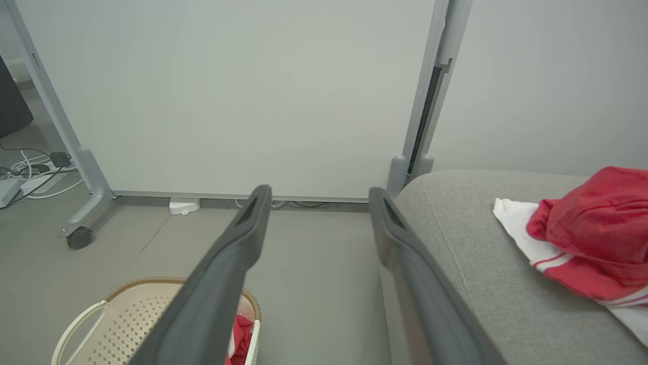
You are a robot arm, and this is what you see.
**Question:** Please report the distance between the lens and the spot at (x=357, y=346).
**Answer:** 51.7 cm

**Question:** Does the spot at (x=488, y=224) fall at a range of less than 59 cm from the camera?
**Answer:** yep

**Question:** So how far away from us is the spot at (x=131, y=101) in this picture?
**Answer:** 63.9 cm

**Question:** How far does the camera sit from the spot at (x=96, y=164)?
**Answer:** 75.2 cm

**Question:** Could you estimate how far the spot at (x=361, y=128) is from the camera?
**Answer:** 67.1 cm

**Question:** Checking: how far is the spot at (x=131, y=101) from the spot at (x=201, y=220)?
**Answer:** 40.1 cm

